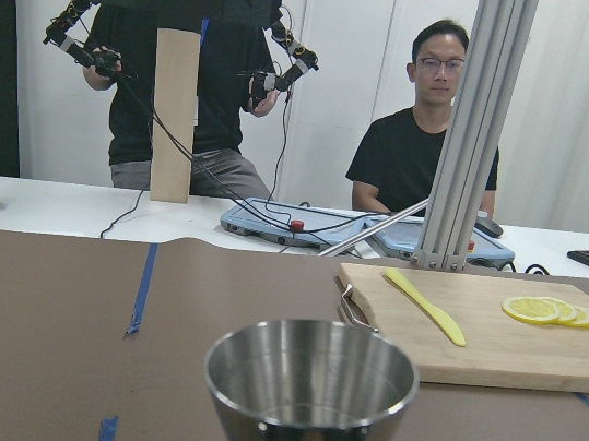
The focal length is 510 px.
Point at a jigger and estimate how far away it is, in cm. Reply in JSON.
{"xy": [313, 395], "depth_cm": 17.6}
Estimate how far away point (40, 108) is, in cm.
230.7
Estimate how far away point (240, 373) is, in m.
0.168
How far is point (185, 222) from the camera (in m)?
1.137
